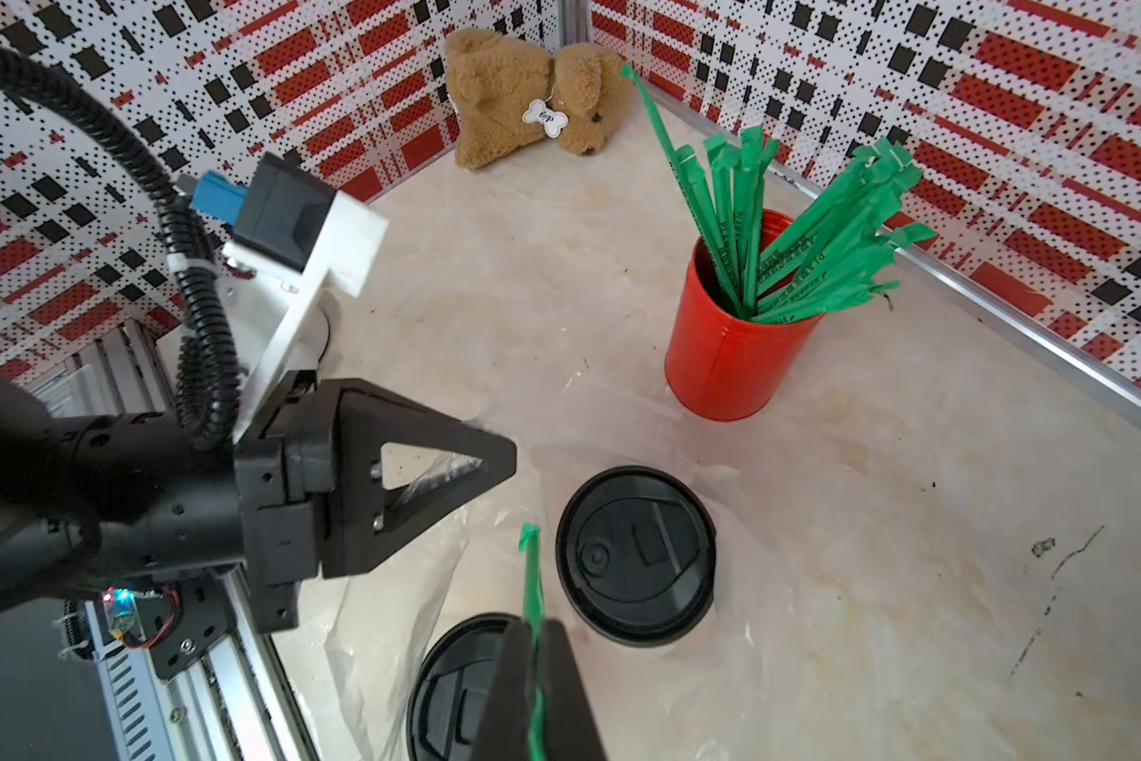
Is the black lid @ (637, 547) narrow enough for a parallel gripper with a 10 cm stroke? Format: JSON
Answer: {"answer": true}
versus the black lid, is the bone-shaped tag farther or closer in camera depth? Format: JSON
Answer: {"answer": "farther"}
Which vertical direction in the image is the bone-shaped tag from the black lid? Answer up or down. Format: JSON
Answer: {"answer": "up"}
